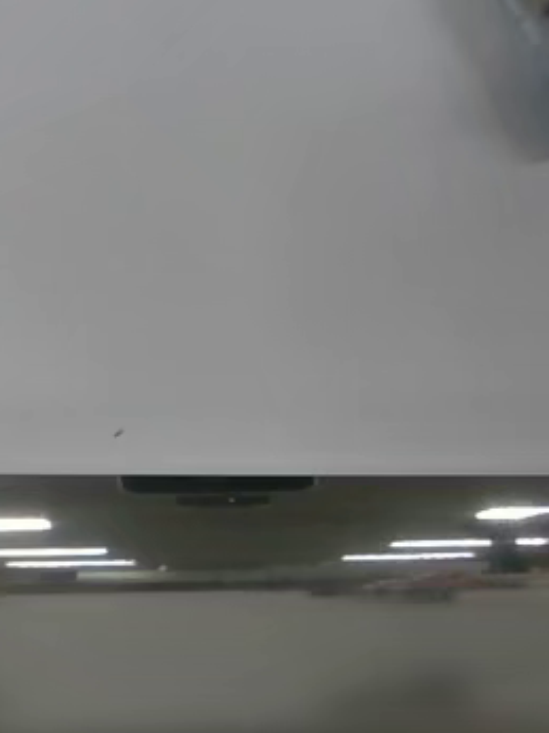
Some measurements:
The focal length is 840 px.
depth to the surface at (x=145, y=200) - 17.4 cm
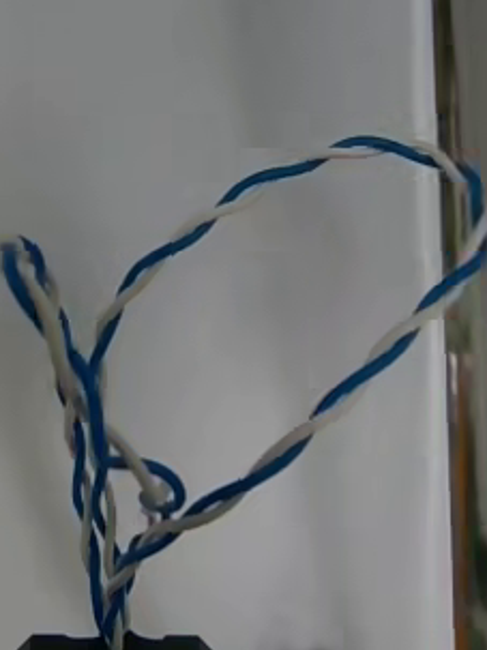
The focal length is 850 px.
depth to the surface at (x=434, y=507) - 14.5 cm
